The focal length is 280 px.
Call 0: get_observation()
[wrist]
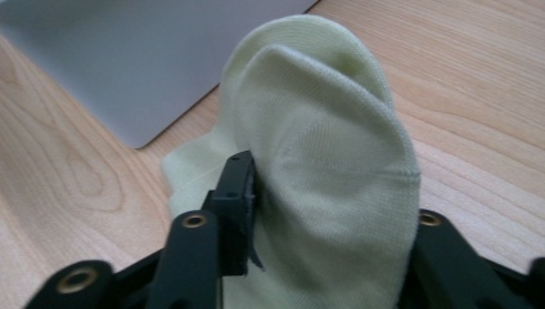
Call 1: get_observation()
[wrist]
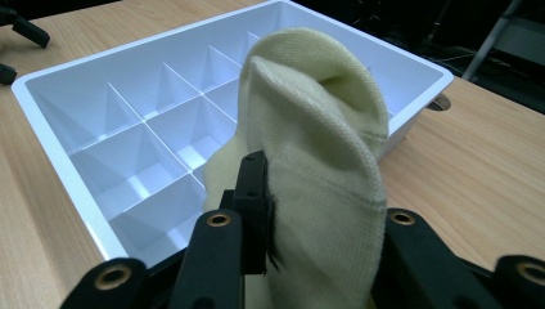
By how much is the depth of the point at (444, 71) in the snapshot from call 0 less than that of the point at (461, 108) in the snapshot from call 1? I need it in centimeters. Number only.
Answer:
21.1
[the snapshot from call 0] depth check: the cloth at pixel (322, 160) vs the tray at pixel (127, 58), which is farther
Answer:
tray
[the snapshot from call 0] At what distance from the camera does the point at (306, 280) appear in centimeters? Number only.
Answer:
7.5
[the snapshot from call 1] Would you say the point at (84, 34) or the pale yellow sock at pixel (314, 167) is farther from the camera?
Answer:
point at (84, 34)
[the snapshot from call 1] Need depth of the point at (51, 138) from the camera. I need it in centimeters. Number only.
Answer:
17.9
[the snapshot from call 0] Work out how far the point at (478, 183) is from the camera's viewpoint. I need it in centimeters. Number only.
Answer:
11.0
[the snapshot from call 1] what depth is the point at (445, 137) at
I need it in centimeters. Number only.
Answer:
31.4
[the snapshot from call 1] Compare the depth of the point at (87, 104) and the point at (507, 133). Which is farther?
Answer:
point at (507, 133)
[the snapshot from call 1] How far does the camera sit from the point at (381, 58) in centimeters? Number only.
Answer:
29.0
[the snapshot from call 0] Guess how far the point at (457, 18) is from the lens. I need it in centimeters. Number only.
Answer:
15.6
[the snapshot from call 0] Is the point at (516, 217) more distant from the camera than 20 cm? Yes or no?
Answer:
no
